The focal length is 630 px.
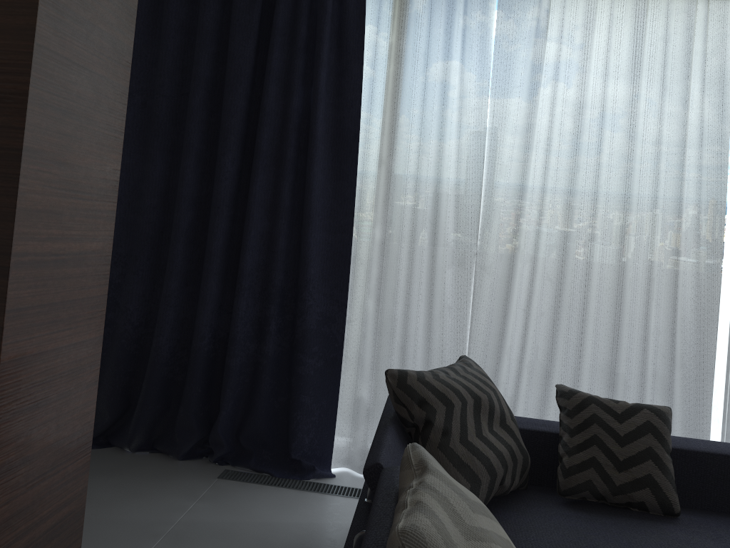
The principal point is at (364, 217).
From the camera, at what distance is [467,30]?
10.0ft

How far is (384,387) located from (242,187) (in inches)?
47.8

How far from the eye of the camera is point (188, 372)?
3055mm

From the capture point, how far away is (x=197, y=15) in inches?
126

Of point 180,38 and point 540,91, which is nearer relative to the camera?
point 540,91

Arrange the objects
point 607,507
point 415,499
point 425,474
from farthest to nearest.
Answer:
point 607,507 → point 425,474 → point 415,499

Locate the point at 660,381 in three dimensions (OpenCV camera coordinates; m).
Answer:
(1.36, 0.75, 2.91)

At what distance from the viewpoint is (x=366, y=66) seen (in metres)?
3.15

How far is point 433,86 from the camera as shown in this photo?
10.2 ft

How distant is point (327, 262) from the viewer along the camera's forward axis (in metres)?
3.05

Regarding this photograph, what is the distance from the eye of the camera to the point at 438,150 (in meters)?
3.02

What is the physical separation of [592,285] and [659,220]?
1.43ft

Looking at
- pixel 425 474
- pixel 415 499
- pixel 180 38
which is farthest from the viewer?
pixel 180 38

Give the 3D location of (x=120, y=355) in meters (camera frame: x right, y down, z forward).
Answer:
(-1.21, 0.68, 3.11)

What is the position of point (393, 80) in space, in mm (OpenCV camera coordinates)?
(138, -667, 3075)

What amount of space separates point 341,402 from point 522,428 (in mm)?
1031

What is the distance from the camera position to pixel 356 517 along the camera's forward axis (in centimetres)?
161

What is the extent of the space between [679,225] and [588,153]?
0.52m

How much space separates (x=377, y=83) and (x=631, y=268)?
1.50 metres

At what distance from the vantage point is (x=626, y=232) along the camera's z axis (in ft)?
9.52

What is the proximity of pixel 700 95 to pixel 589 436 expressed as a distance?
169 centimetres

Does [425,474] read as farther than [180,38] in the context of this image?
No
